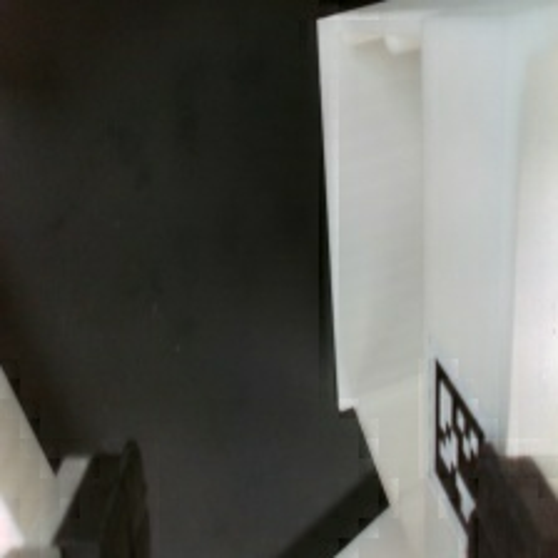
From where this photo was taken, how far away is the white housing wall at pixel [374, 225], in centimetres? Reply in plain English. The distance from the camera to the white housing wall at pixel [374, 225] is 19.9 centimetres.
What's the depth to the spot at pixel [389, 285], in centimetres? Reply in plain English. The estimated depth of the spot at pixel [389, 285] from the camera is 20.6 centimetres.
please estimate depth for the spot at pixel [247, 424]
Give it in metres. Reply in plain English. In this image, the depth of the spot at pixel [247, 424] is roughly 0.209 metres.
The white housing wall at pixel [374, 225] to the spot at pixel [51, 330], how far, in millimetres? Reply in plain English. Going straight from the white housing wall at pixel [374, 225] to the spot at pixel [51, 330] covers 157 millimetres.
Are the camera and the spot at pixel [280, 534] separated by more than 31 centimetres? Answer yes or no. No.
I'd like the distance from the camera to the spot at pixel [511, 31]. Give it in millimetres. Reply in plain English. The range from the camera to the spot at pixel [511, 31] is 67 millimetres.
